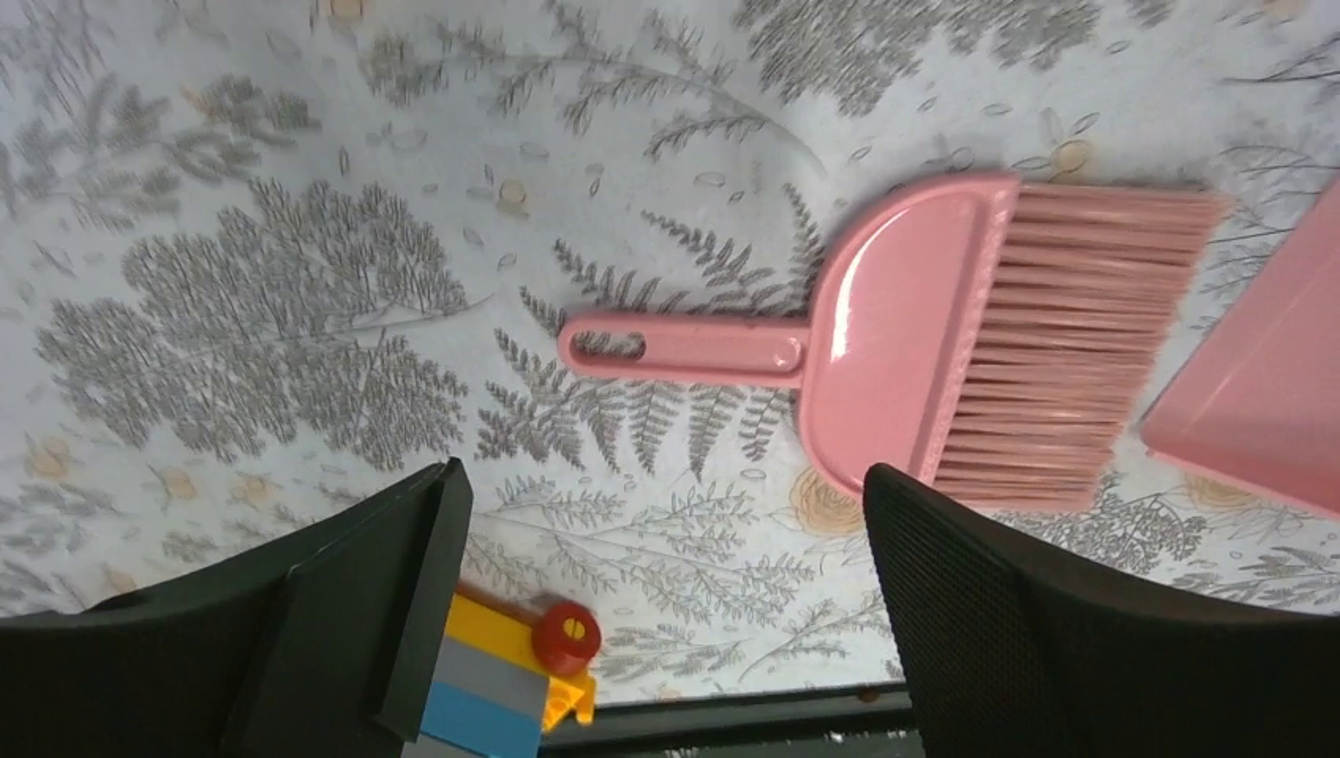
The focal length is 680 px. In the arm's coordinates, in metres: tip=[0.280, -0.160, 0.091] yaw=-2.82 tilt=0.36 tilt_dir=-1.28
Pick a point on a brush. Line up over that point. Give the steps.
Brush: pixel (933, 340)
Going straight down, the gripper lands at: (663, 325)
Offset right in the image: about 0.088 m
Offset up in the image: about -0.005 m
Image right, in the arm's axes = (cos(yaw), sin(yaw)) = (cos(-2.82), sin(-2.82)) = (-0.949, -0.316)
Image up, in the arm's axes = (-sin(yaw), cos(yaw)) = (0.316, -0.949)
Move = offset right * image right + offset up * image up = 0.088 * (-0.949, -0.316) + (-0.005) * (0.316, -0.949) = (-0.085, -0.023) m
Goal = tip + move = (0.280, -0.160) + (-0.085, -0.023) = (0.195, -0.183) m
Distance to move = sqrt((-0.085)^2 + (-0.023)^2) = 0.088 m
Lined up already (within 0.02 m)? 0.088 >= 0.02, so no
